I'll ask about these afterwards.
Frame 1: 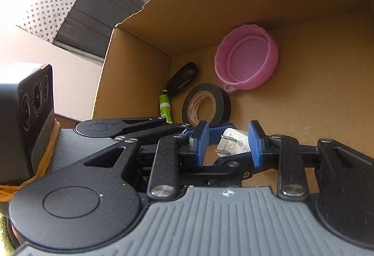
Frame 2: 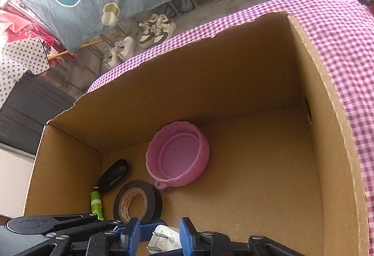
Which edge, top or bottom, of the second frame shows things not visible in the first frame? top
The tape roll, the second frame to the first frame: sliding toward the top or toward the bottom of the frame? toward the top
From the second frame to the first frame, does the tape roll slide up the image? yes
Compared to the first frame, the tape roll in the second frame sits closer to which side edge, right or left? left
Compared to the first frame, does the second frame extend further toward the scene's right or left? right
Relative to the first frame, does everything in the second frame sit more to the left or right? left
